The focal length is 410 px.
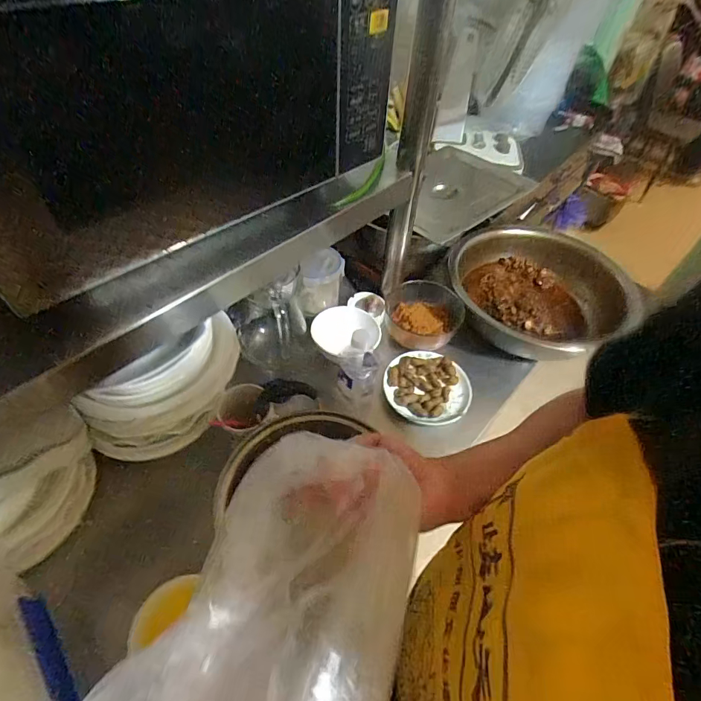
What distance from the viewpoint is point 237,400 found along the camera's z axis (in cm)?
61.9

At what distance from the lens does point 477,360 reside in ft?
2.668

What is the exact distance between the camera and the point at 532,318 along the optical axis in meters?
0.842

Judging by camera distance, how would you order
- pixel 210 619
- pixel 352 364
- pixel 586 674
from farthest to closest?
1. pixel 352 364
2. pixel 210 619
3. pixel 586 674

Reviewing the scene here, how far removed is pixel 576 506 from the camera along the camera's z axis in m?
0.227

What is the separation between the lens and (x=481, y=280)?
0.900 metres

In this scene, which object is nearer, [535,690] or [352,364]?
[535,690]

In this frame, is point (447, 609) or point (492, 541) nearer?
point (492, 541)

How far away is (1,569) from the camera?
50.5cm

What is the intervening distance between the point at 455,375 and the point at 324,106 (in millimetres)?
483

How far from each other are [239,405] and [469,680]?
45.3 centimetres

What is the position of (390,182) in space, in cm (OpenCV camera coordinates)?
(5.9, -24.8, 61.2)

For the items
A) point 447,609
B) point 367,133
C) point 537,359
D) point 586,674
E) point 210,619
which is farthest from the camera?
point 537,359

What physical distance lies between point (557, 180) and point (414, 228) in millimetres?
754

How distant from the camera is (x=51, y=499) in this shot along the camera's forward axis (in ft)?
1.811

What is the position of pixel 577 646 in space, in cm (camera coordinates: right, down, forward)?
(10.9, 14.1, 19.8)

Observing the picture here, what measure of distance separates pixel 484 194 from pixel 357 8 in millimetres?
544

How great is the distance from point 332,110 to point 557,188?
1107 millimetres

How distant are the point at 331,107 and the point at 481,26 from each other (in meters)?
0.745

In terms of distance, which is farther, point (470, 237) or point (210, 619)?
point (470, 237)

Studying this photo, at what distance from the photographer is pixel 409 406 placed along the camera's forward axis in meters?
0.714

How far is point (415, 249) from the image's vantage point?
81.8 centimetres

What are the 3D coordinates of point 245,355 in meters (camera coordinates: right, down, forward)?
(-0.188, 0.009, 0.737)
